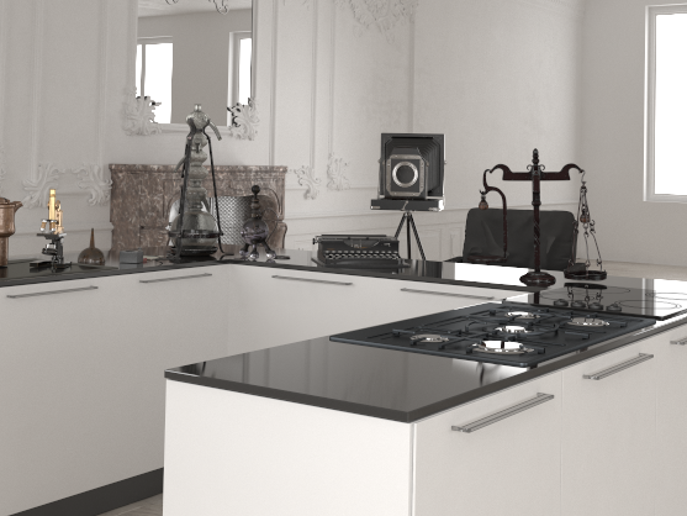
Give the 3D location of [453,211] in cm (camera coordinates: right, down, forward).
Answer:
(122, -52, 1214)

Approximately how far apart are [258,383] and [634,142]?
43.4ft

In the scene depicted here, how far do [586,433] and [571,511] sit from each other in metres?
0.18

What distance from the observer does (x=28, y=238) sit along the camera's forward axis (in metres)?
7.37

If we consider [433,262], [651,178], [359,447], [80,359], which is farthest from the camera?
[651,178]

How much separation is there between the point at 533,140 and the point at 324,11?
469 cm

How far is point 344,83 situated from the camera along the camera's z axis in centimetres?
1028

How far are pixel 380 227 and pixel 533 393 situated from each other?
862 cm

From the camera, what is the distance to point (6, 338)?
12.2 ft

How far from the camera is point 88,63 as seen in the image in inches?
302

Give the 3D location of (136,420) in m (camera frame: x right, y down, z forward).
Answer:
(-0.78, 0.61, 4.24)

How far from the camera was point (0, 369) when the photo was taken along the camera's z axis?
3.71 metres

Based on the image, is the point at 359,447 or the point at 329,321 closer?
the point at 359,447

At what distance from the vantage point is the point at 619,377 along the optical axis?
273cm

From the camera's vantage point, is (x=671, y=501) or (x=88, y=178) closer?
(x=671, y=501)

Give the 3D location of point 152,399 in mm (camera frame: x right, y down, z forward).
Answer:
(-736, 536, 4307)

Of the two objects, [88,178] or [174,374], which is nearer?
[174,374]

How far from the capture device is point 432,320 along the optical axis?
9.69 feet

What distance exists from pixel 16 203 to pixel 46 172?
3312 mm

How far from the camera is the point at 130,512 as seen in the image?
164 inches

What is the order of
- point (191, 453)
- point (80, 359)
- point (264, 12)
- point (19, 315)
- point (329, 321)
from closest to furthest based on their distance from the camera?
1. point (191, 453)
2. point (19, 315)
3. point (80, 359)
4. point (329, 321)
5. point (264, 12)

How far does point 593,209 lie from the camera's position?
15002mm

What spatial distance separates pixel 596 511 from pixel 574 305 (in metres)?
0.80
